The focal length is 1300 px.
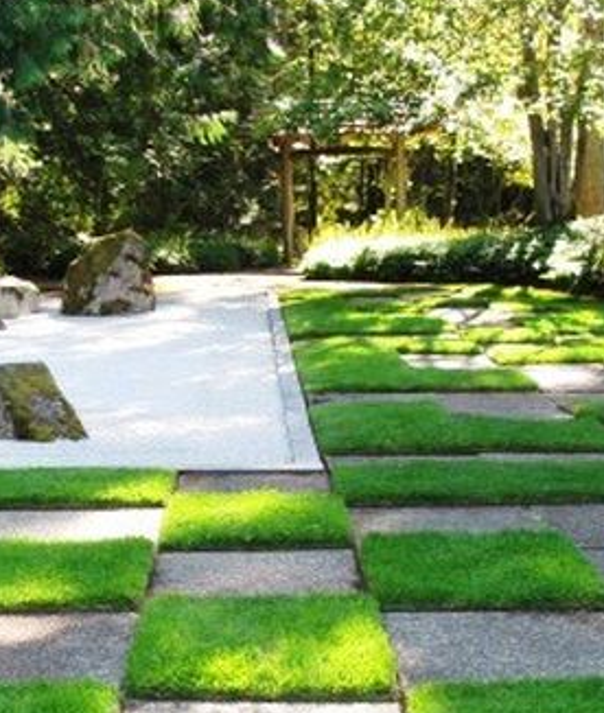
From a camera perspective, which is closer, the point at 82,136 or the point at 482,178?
the point at 82,136

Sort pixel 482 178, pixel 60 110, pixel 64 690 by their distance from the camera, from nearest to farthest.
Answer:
pixel 64 690 → pixel 60 110 → pixel 482 178

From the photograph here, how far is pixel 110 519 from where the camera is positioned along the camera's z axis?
231 inches

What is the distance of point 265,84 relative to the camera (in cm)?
2262

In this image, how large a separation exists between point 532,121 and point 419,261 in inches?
101

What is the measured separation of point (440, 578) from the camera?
16.0 feet

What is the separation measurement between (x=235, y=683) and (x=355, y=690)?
14.2 inches

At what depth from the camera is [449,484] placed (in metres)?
6.41

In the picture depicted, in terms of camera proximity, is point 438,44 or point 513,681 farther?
point 438,44

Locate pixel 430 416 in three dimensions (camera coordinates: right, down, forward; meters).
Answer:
(0.81, 0.39, 8.31)

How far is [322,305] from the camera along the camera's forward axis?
1635 cm

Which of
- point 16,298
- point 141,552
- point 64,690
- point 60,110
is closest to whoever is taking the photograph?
point 64,690

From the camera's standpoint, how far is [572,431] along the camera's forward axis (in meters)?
7.79

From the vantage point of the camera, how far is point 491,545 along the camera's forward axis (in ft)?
17.4

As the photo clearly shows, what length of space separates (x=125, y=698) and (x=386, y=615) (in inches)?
44.4

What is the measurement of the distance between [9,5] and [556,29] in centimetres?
723

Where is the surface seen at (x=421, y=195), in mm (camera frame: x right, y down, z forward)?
(2496, -3352, 27819)

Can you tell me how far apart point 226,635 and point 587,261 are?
528 inches

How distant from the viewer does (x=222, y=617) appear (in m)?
4.41

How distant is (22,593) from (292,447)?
9.92 ft

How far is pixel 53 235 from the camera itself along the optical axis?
24815 mm

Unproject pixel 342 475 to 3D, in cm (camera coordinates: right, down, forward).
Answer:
(21, 62, 666)

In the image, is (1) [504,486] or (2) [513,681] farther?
(1) [504,486]
